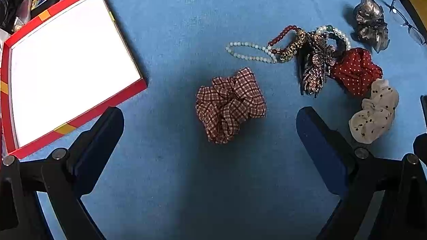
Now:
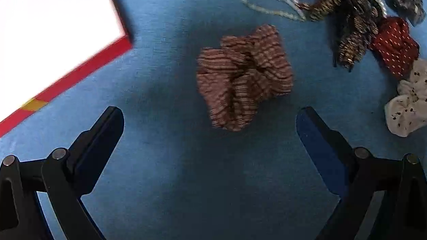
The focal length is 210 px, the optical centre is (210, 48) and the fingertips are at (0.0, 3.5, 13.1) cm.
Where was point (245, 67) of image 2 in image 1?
[228, 98]
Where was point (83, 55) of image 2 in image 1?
[107, 92]
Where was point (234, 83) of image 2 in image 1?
[221, 109]
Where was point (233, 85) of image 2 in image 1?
[220, 111]
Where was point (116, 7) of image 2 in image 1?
[132, 56]
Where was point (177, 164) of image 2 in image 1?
[183, 172]
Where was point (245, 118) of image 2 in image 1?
[230, 132]
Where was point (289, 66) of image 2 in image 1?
[261, 96]
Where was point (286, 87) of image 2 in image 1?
[260, 111]
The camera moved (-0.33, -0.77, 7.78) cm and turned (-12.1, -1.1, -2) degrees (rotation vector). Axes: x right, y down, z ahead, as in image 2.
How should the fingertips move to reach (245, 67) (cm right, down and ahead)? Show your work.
Same point in image 1: (228, 98)
Lens distortion: small
With the camera's turn undone = (228, 98) rotated by (12.1, 1.1, 2) degrees = (231, 53)
Shift in x = 231 - 245 = -14 px
Pixels from centre = 231 - 210 = 21 px
Depth = (focal length * move right - pixels from centre * move ahead) / shift = (210 * (-0.33) - 21 * 7.78) / (-14) = (-69.3 - 163.38) / (-14) = -232.68 / (-14) = 16.6 cm
Right of the camera = (x - centre x) * depth / focal length = (245 - 210) * 16.6 / 210 = 2.8 cm
Down from the camera = (y - centre y) * depth / focal length = (67 - 48) * 16.6 / 210 = 1.5 cm
Offset = (right, down, depth) - fingertips = (2.8, 1.5, 16.6) - (0.0, 3.5, 13.1) = (2.8, -2.0, 3.5) cm
Between the fingers? no
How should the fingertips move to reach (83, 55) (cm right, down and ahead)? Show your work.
Same point in image 1: (107, 92)
Lens distortion: too large to triangulate
Depth by eye: about 20.0 cm
Right of the camera: about -14.0 cm
Down from the camera: about 0.7 cm
Offset = (right, down, depth) - fingertips = (-14.0, 0.7, 20.0) - (0.0, 3.5, 13.1) = (-14.0, -2.8, 6.9) cm
Between the fingers? no
